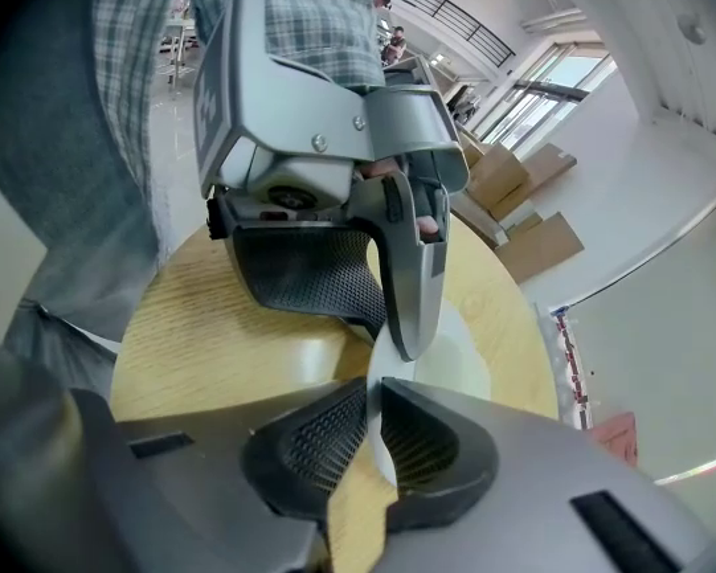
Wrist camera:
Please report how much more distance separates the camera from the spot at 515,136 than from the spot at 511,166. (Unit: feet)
~3.7 ft
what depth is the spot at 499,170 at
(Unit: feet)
~5.7 ft
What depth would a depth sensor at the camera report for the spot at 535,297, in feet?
~5.2 ft
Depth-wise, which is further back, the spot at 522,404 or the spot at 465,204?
the spot at 465,204
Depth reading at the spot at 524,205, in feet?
~6.1 ft
